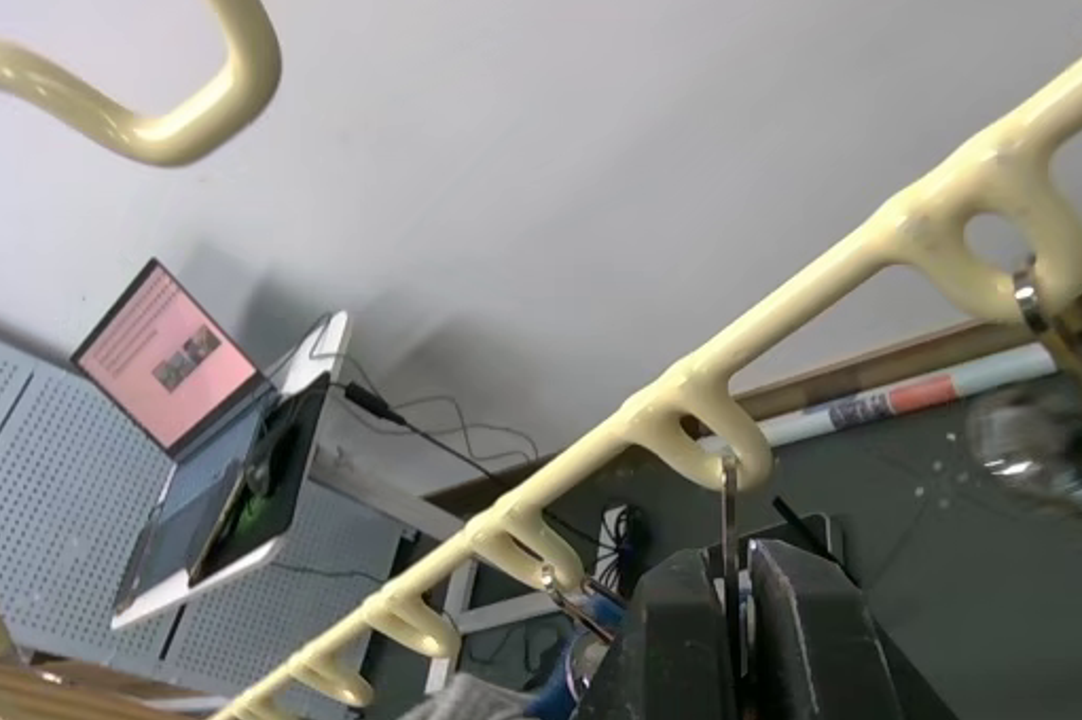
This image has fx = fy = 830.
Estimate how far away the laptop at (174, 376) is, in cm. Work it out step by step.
Physical size ≈ 41.7 cm
Edge pixels: (155, 261), (205, 551)
Size in pixels = √((205 − 155)² + (551 − 261)²) = 294 px
Depth = focal length × physical size / size in pixels = 830 × 41.7 / 294 = 117.7 cm
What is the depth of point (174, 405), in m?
1.296
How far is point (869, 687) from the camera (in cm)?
6.9
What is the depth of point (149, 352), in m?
1.244
